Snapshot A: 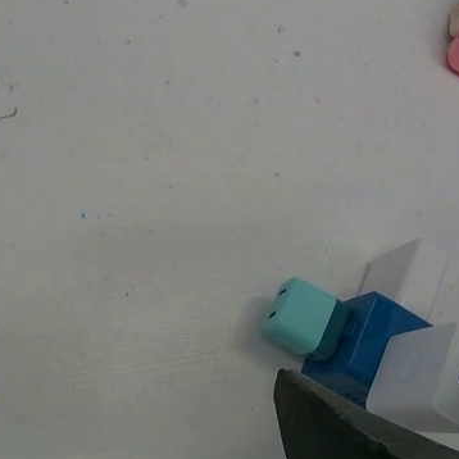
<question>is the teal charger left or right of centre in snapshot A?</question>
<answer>Right.</answer>
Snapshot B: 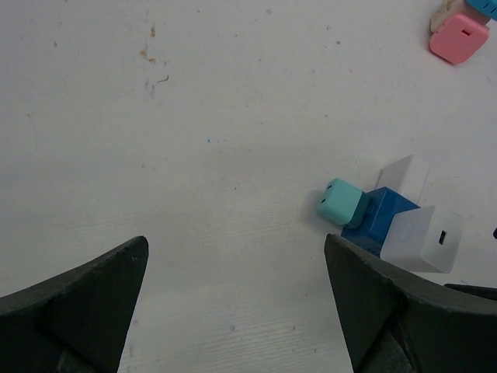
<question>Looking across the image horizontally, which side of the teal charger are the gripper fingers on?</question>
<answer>Left.</answer>
